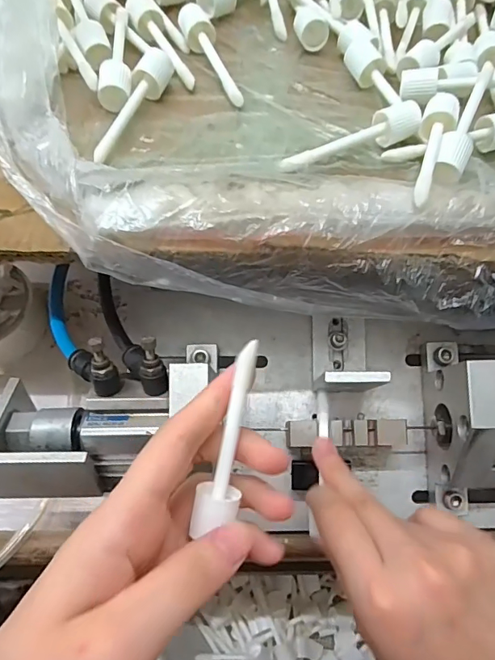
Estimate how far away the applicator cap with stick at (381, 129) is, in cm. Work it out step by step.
Endpoints: (285, 171), (418, 104)
Physical size ≈ 8.0 cm
Size in the image = √((418 - 285)² + (171 - 104)²) = 149 px
Focal length ≈ 460 px
Distance from the camera = focal length × physical size / size in the image = 460 × 8.0 / 149 = 24.7 cm
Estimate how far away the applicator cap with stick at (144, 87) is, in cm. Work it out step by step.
Endpoints: (165, 52), (96, 163)
Physical size ≈ 7.4 cm
Size in the image = √((165 - 96)² + (163 - 52)²) = 131 px
Distance from the camera = focal length × physical size / size in the image = 460 × 7.4 / 131 = 26.0 cm
